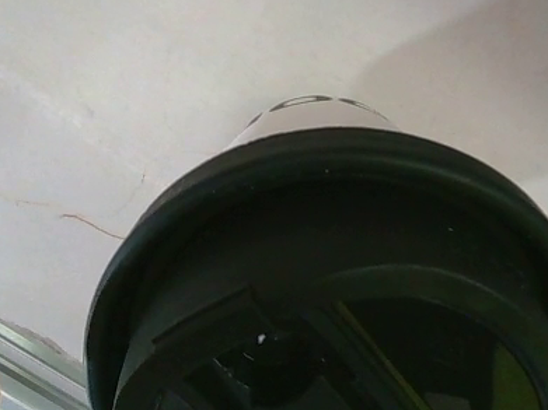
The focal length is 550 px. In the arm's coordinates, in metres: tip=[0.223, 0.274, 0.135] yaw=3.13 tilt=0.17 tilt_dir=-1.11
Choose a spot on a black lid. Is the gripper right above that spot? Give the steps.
Black lid: at (341, 319)
Where the gripper would land: (268, 375)
Error right in the picture ≈ 0.011 m
Error up in the picture ≈ 0.020 m
Picture right, in the arm's axes = (cos(yaw), sin(yaw)) = (cos(3.13), sin(3.13)) = (-1.000, 0.012)
Picture up, in the arm's axes = (-sin(yaw), cos(yaw)) = (-0.012, -1.000)
Move = error right * picture right + error up * picture up = 0.011 * (-1.000, 0.012) + 0.020 * (-0.012, -1.000) = (-0.011, -0.020) m
Target = tip + move = (0.223, 0.274) + (-0.011, -0.020) = (0.212, 0.254) m
Distance to move = sqrt((-0.011)^2 + (-0.020)^2) = 0.023 m
Lined up (within 0.02 m)? 0.023 >= 0.02, so no
